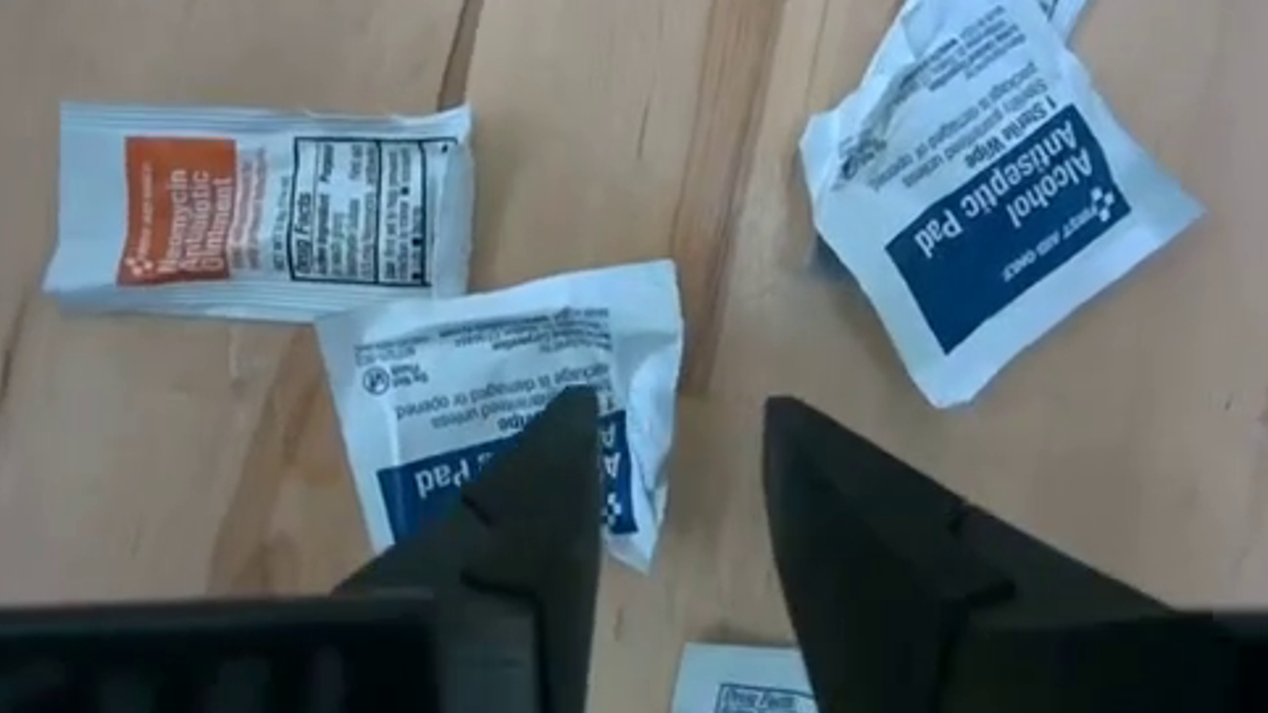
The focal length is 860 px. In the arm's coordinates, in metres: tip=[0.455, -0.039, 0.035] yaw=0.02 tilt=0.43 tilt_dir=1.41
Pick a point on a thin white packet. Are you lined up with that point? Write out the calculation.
Thin white packet: at (1003, 203)
Going straight down, the gripper lands at: (676, 421)
Error right in the image ≈ 0.050 m
Error up in the image ≈ 0.032 m
Image right, in the arm's axes = (cos(yaw), sin(yaw)) = (cos(0.02), sin(0.02)) = (1.000, 0.020)
Image up, in the arm's axes = (-sin(yaw), cos(yaw)) = (-0.020, 1.000)
Move = error right × image right + error up × image up = 0.050 × (1.000, 0.020) + 0.032 × (-0.020, 1.000) = (0.049, 0.033) m
Target = tip + move = (0.455, -0.039) + (0.049, 0.033) = (0.504, -0.006) m
Length of the move = √(0.049² + 0.033²) = 0.059 m
Lined up (within 0.02 m)? 0.059 ≥ 0.02, so no
